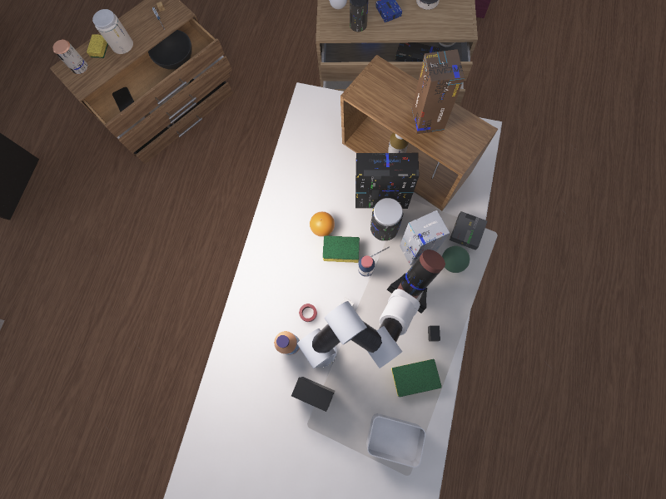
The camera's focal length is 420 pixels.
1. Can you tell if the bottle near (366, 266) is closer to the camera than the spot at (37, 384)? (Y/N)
Y
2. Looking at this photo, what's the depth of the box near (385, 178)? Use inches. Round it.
41
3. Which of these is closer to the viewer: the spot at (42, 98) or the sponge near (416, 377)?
sponge near (416, 377)
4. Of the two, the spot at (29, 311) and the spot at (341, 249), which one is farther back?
spot at (29, 311)
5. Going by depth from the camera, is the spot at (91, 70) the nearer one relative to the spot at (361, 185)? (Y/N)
N
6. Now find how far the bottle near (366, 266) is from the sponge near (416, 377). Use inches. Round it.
12
